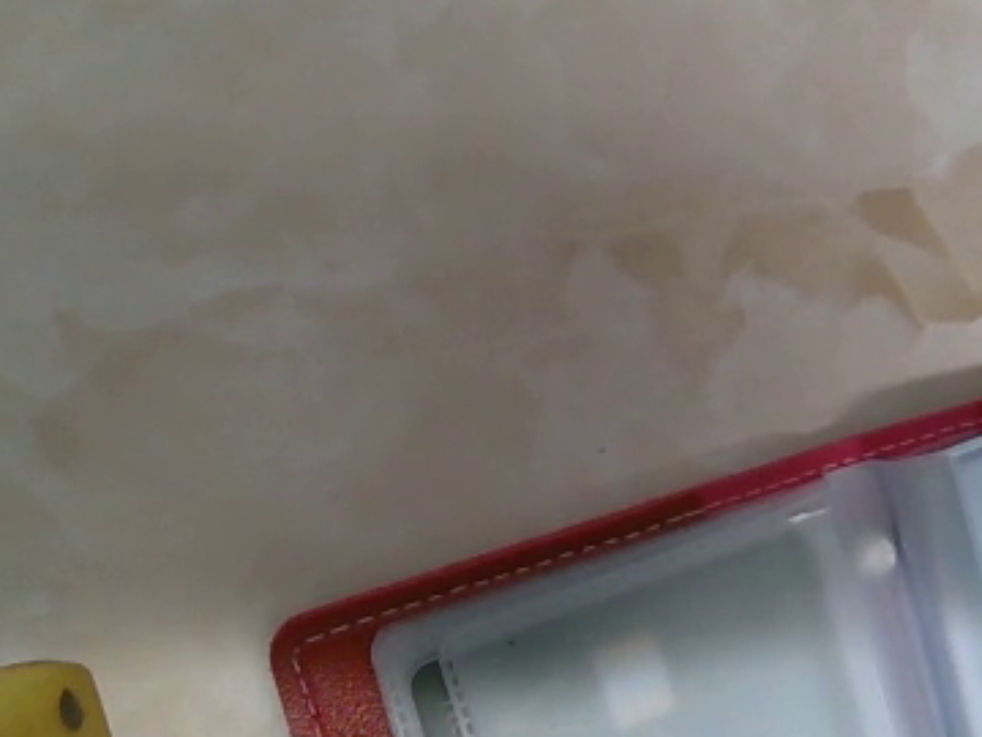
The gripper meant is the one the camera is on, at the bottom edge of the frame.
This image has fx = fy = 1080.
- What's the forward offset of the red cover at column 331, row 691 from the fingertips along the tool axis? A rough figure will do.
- roughly 0.03 m
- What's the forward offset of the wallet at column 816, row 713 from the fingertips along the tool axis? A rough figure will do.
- roughly 0.04 m
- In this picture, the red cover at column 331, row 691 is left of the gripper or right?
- left
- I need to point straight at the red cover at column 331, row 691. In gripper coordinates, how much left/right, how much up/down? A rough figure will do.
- left 0.04 m, down 0.03 m
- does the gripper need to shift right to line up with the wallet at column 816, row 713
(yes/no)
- yes
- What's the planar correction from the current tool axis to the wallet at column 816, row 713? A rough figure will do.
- right 0.02 m, down 0.04 m
